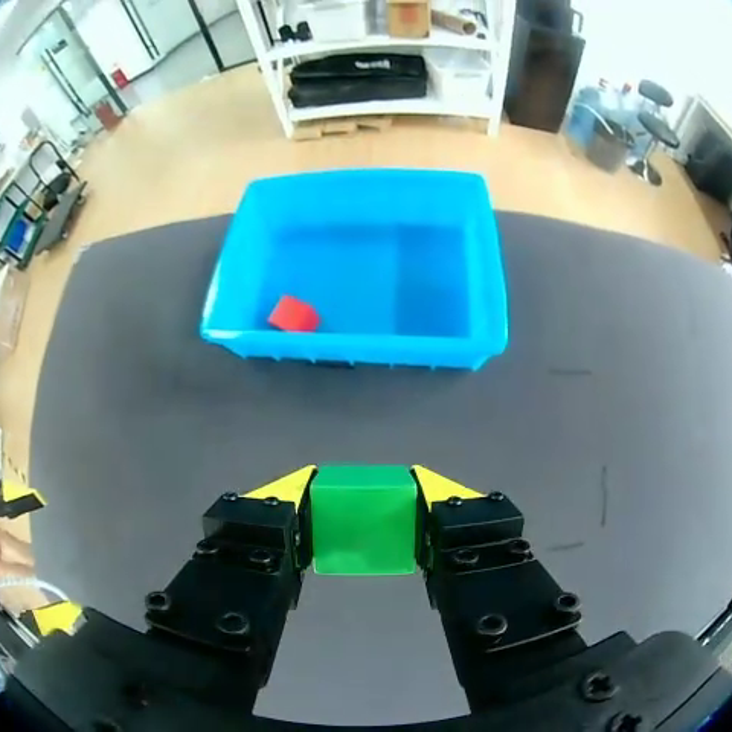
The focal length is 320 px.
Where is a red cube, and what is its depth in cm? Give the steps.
Position in the image: (293, 316)
Edges: (275, 307), (316, 328)
Apparent size = √((316 - 275)² + (328 - 307)²) = 46 px
Physical size ≈ 4.0 cm
Depth = focal length × physical size / apparent size = 320 × 4.0 / 46 = 27.8 cm
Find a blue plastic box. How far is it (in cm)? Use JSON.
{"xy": [354, 340], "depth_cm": 21.4}
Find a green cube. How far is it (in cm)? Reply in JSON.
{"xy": [363, 526], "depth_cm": 9.1}
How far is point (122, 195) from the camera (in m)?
1.54
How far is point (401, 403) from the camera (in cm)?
26.7
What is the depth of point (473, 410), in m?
0.26
